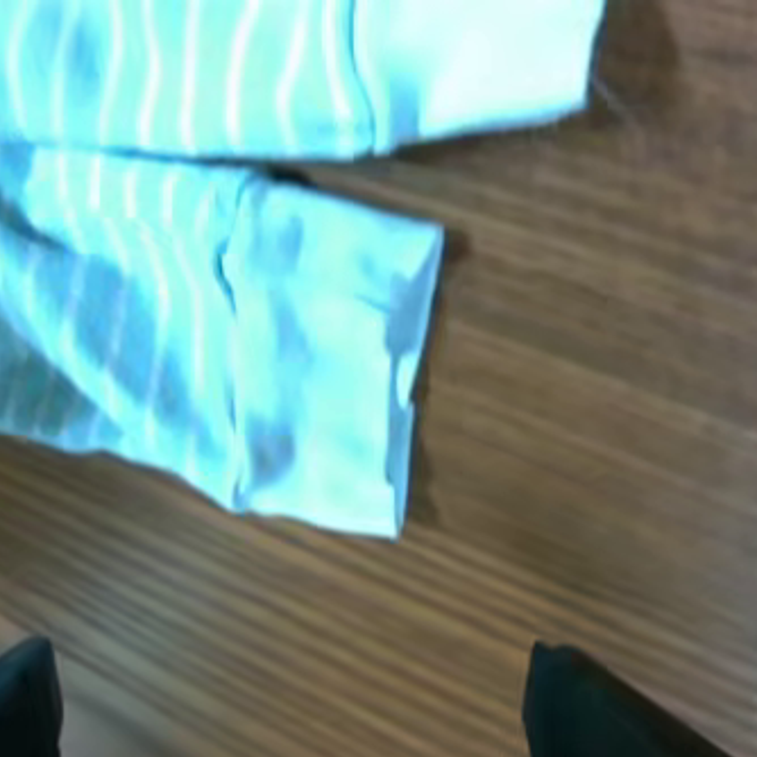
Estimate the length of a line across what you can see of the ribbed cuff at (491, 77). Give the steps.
Real size ≈ 3.1 cm
Opposite edges: (363, 77), (588, 77)
Size in pixels = 588 − 363 = 225 px
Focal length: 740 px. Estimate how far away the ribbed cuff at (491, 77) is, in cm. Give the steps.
Depth = focal length × real size / size in pixels = 740 × 3.1 / 225 = 10.2 cm
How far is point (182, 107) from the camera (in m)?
0.125
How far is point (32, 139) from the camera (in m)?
0.146
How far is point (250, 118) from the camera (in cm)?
11.9
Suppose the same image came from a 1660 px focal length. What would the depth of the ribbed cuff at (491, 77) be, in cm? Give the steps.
Depth = focal length × real size / size in pixels = 1660 × 3.1 / 225 = 22.9 cm
